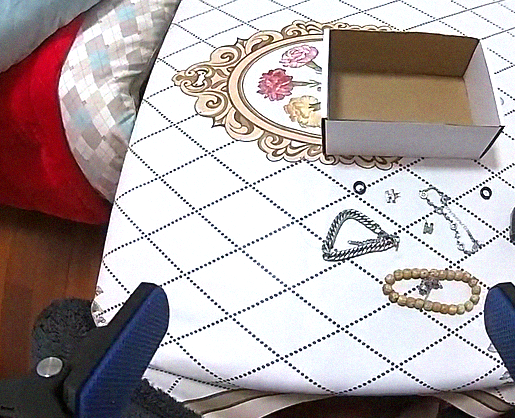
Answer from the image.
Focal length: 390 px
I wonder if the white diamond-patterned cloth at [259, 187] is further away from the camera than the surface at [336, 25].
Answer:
No
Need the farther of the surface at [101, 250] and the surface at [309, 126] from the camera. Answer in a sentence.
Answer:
The surface at [101, 250] is farther.
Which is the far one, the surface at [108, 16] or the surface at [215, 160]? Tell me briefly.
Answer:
Probably the surface at [108, 16].
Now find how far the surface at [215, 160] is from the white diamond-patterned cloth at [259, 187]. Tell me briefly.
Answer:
About 0.060 metres.
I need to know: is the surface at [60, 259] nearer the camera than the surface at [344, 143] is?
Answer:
No
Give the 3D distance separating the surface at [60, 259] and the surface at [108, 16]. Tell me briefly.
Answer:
~0.617 metres
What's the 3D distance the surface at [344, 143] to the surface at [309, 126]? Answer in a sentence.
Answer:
It comes to 0.058 metres.
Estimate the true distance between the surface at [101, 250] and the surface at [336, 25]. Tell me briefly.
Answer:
About 0.709 metres.
